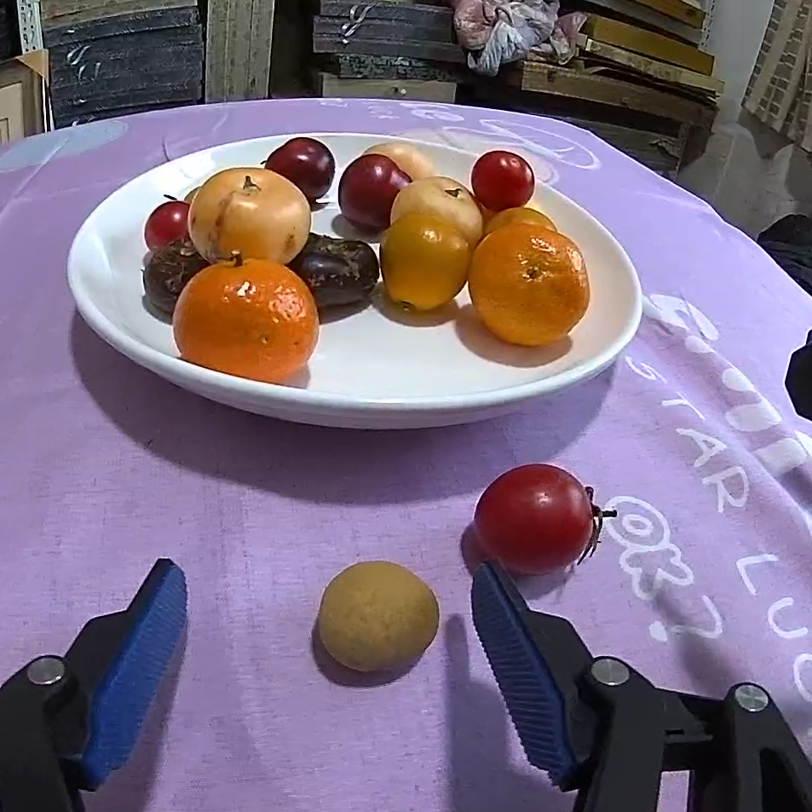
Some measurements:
If a vertical line is drawn on the image halfway between the small tan fruit at (x=377, y=615) and the cherry tomato at (x=500, y=176), is the cherry tomato at (x=500, y=176) to its right or left?
right
From the viewpoint of someone looking back toward the camera, is the cherry tomato at (x=500, y=176) right of the small tan fruit at (x=377, y=615)?
no
